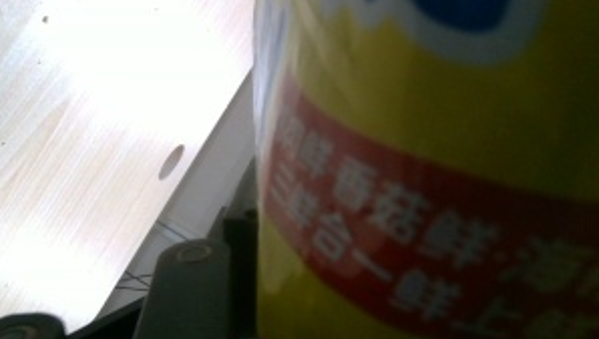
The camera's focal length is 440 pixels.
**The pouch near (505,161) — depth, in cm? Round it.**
It's about 5 centimeters away.

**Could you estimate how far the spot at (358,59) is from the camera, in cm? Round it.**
About 5 centimeters.

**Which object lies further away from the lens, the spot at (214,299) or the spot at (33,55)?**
The spot at (33,55), it's more distant.

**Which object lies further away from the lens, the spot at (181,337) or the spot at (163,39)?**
It would be the spot at (163,39).

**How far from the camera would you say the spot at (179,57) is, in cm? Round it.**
The depth is 42 centimeters.

